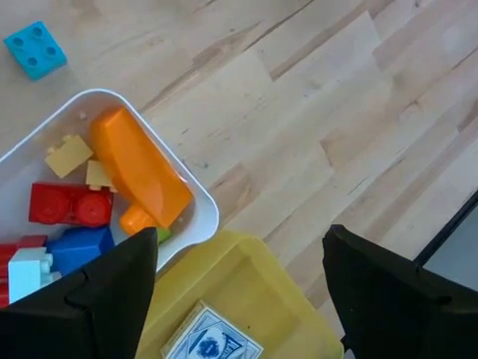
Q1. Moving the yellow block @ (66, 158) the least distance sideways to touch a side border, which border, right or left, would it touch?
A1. left

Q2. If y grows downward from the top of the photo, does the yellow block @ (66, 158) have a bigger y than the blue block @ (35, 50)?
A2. yes

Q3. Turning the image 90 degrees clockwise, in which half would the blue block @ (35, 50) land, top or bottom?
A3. top

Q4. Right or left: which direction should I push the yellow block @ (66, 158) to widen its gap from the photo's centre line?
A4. left

